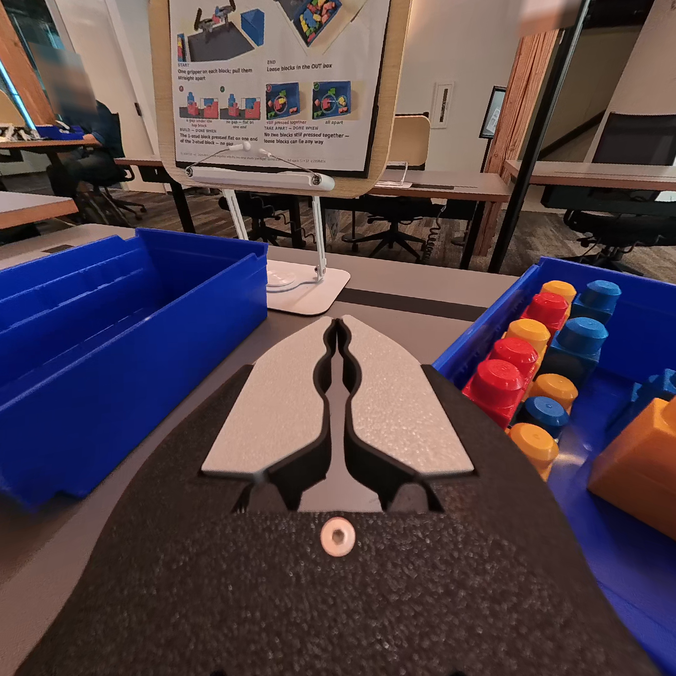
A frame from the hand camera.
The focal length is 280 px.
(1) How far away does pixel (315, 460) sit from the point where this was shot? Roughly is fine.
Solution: 0.07 meters from the camera.
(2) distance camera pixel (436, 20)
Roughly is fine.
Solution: Its depth is about 4.89 meters.
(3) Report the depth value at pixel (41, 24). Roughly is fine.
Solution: It's 3.94 meters away.
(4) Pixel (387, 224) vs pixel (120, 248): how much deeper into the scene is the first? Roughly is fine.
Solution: 2.92 meters, approximately.
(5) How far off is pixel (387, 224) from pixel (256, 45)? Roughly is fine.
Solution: Close to 3.19 meters.
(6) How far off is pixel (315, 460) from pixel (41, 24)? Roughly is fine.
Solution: Roughly 7.15 meters in a straight line.
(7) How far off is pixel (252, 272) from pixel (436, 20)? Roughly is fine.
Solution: Roughly 7.30 meters in a straight line.
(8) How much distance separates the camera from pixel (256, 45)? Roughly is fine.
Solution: Roughly 0.34 meters.
